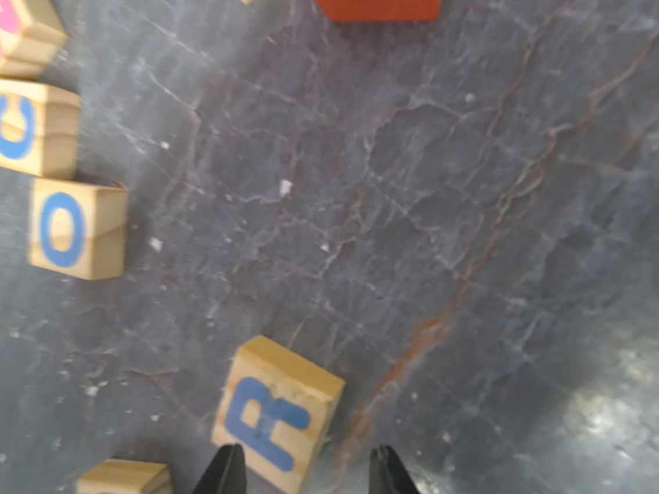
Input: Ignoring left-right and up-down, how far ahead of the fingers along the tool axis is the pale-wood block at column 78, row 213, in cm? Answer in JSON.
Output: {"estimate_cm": 6.0}
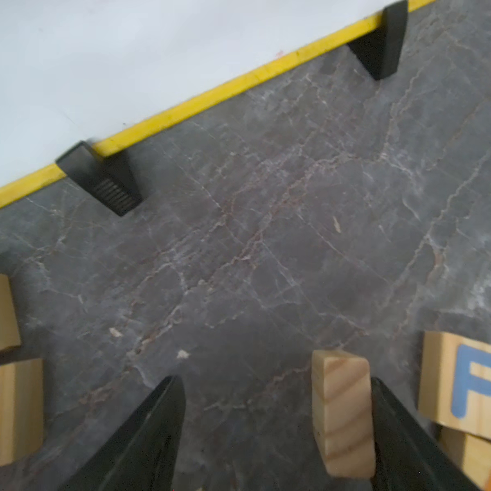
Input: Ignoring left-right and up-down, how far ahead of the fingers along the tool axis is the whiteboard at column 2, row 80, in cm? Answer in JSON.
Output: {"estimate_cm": 3.2}
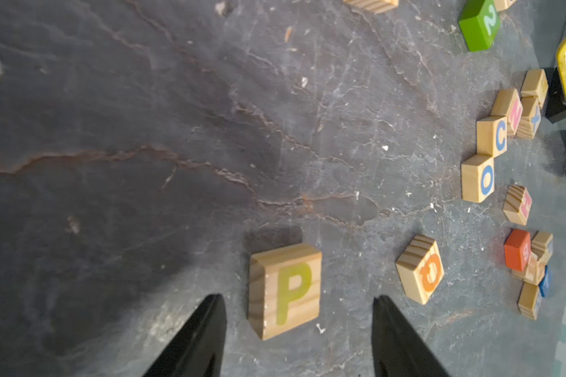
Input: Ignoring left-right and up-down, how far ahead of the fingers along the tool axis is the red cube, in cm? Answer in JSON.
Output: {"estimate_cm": 16.5}
